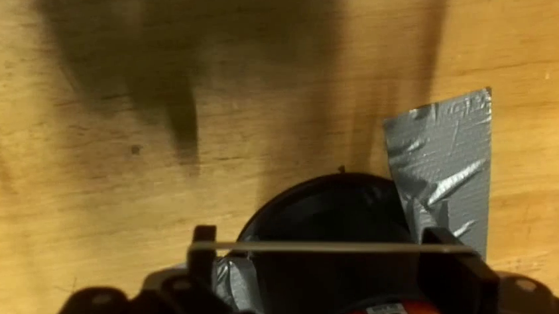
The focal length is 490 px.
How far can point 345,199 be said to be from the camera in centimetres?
22.4

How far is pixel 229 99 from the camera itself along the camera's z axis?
197mm

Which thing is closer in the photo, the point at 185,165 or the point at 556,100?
the point at 185,165

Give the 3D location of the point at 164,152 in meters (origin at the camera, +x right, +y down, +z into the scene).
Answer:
(-0.048, -0.002, 0.201)

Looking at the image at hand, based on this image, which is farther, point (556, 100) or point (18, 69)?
point (556, 100)

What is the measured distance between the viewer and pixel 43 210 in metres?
0.201

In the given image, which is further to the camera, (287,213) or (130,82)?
(287,213)

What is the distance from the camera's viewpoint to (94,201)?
20.4cm

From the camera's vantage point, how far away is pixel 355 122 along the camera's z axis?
0.215 metres

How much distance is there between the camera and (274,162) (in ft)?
0.707

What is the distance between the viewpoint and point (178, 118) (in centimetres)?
19.6

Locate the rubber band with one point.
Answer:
[321,246]

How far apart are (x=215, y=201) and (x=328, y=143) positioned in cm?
5.6

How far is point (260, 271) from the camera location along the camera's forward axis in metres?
0.224

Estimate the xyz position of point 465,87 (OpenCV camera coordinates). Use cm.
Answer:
(7.9, -2.9, 22.0)

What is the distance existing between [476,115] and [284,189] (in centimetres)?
9.1

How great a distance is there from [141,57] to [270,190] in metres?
0.082

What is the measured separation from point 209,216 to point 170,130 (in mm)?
47
